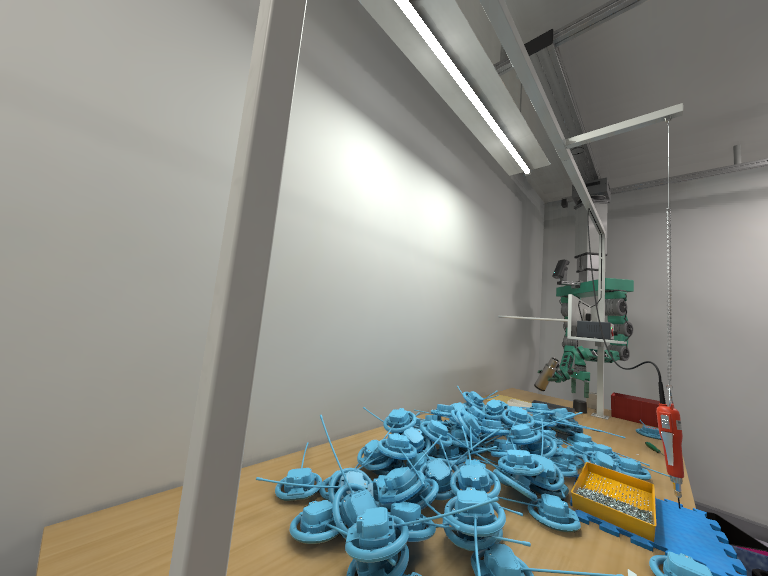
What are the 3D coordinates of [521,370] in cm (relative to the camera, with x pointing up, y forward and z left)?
(-72.8, 252.6, -121.3)

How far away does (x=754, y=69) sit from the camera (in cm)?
142.4

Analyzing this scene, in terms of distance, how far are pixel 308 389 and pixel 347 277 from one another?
423 mm

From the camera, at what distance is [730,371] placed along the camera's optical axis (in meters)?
2.062

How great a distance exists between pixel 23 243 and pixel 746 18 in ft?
8.329

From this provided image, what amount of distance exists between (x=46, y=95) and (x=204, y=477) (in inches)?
32.28

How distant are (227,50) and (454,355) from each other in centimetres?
162.2

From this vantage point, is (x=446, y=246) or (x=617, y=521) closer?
(x=617, y=521)

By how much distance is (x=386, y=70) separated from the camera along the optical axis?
127.0 cm

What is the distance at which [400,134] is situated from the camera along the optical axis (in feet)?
4.388

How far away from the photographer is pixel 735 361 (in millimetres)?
2053

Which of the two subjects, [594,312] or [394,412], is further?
[594,312]

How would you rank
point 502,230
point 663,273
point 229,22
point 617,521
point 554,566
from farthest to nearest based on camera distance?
point 663,273, point 502,230, point 229,22, point 617,521, point 554,566

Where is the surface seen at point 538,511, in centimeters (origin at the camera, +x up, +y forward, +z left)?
(-56.9, 72.9, -39.3)

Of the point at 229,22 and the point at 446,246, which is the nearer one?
the point at 229,22

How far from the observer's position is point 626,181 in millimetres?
2524

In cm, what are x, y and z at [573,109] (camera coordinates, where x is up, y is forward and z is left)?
(95.2, 152.8, -101.1)

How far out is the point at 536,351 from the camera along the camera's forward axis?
9.342ft

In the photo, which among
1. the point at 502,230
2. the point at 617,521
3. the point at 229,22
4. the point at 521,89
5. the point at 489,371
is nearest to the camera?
the point at 617,521

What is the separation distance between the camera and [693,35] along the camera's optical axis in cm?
129.6

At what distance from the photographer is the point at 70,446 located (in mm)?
578

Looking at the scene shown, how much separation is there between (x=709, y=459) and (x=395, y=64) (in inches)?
130.53

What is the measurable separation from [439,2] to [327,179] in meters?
0.603
